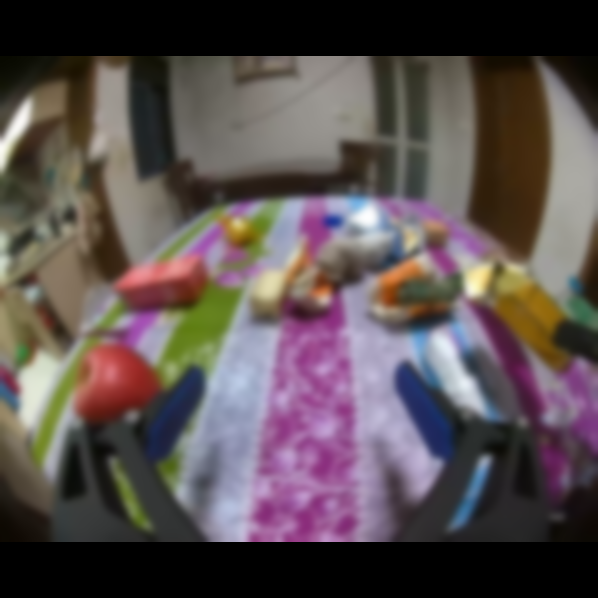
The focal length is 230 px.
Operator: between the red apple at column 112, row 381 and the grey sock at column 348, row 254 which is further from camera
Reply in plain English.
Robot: The grey sock, it's more distant.
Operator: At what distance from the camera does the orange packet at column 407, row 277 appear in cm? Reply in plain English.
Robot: The camera is 21.1 cm from the orange packet at column 407, row 277.
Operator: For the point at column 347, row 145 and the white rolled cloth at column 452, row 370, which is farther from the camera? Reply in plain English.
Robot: The more distant is the point at column 347, row 145.
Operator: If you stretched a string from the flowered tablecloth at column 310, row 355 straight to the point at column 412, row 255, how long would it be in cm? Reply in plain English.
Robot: They're about 22.0 cm apart.
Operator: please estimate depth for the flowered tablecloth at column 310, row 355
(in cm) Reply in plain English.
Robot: Approximately 18.7 cm.
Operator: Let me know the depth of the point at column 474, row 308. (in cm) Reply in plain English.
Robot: About 21.3 cm.
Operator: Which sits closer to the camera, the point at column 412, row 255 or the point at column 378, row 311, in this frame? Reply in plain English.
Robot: The point at column 378, row 311, by the look of it.
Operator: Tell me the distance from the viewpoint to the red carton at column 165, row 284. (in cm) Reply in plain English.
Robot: I'd say 23.5 cm.
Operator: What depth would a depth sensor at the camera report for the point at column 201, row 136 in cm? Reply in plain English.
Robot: Its depth is about 178.3 cm.
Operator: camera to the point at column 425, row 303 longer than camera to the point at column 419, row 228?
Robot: no
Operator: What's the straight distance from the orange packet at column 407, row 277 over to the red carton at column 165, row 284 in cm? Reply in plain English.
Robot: 26.7 cm
